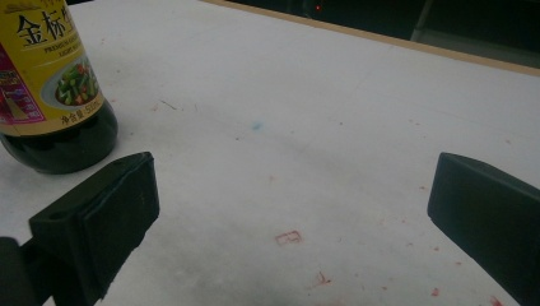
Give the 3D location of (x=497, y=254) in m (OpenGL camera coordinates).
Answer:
(0.059, -0.026, -0.070)

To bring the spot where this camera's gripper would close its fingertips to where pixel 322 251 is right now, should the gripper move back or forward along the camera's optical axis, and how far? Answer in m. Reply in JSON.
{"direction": "forward", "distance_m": 0.037}

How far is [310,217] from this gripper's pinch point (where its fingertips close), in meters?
0.066

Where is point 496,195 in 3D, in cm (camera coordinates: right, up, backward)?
(5.8, -1.1, -6.9)

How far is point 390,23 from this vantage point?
1.482m

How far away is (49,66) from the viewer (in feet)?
0.482

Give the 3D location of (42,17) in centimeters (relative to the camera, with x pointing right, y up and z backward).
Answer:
(-11.4, 6.9, -13.8)

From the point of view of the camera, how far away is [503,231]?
68 millimetres

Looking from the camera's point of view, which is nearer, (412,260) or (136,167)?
(136,167)

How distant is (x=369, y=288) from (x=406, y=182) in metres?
0.086

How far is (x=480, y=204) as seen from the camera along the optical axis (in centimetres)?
7.3

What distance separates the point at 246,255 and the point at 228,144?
0.092 meters

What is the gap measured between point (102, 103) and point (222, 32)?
26.6cm

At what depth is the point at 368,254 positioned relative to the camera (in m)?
0.147

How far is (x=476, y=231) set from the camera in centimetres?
7.5

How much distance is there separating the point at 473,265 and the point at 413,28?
5.182 ft

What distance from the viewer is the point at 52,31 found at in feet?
0.471

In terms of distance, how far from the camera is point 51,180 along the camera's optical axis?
0.176m

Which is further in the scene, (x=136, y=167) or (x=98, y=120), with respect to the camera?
(x=98, y=120)

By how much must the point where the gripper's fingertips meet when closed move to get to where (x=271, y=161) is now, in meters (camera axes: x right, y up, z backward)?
(-0.005, -0.002, -0.089)

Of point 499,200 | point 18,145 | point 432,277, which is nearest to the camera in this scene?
point 499,200

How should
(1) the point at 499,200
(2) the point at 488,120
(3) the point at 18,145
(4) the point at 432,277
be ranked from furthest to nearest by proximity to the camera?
(2) the point at 488,120
(3) the point at 18,145
(4) the point at 432,277
(1) the point at 499,200

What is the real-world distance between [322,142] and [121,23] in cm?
38.1

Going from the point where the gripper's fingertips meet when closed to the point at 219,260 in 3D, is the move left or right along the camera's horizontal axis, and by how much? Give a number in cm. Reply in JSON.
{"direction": "left", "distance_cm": 3.3}

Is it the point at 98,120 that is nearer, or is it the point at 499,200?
the point at 499,200

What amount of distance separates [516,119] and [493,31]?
1350 mm

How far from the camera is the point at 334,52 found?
363 millimetres
